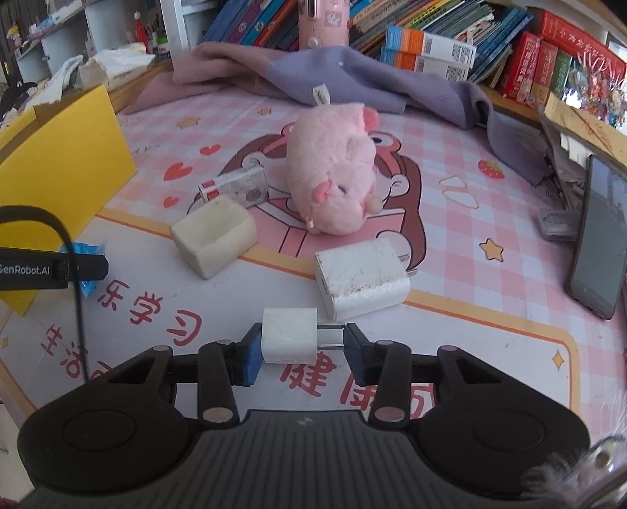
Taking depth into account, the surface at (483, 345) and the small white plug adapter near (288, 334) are 0.137 meters apart.
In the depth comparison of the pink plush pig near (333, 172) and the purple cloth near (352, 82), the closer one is the pink plush pig.
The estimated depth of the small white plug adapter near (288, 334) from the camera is 0.129 meters.
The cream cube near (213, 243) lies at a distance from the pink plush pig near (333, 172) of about 0.094 meters.
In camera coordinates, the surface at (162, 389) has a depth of 0.067 meters.
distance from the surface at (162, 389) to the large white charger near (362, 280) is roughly 0.127 meters
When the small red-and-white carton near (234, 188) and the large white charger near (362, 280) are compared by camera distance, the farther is the small red-and-white carton.
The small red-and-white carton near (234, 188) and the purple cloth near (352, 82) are 0.244 meters apart.
